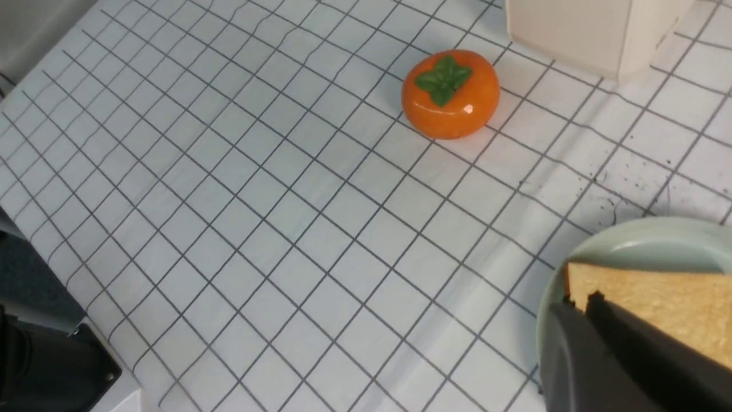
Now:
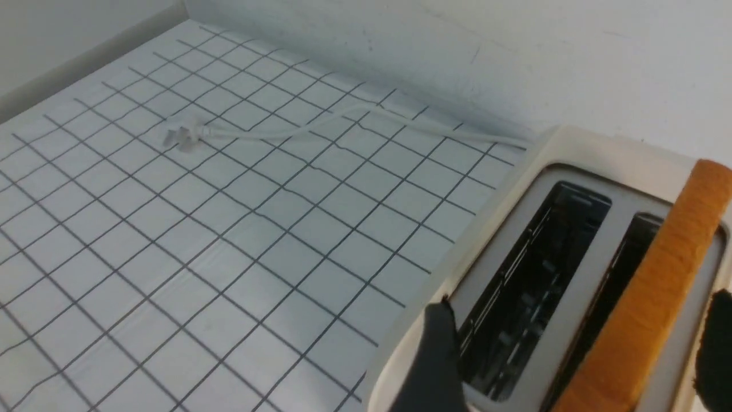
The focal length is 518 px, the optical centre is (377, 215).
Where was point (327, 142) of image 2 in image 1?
out of view
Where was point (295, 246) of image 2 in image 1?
out of view
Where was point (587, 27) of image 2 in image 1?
out of view
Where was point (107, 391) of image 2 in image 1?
[332, 32]
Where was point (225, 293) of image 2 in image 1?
out of view
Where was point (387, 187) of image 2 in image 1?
out of view
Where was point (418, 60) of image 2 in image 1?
out of view
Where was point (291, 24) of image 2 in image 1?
out of view
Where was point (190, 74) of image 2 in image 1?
out of view
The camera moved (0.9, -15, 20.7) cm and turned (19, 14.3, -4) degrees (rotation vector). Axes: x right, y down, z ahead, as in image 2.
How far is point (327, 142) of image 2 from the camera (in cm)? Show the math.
Match in image 1: out of view, so can't triangulate
Depth by eye ≈ 57.8 cm
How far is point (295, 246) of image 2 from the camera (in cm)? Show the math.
Match in image 1: out of view, so can't triangulate
Depth by eye ≈ 48.0 cm
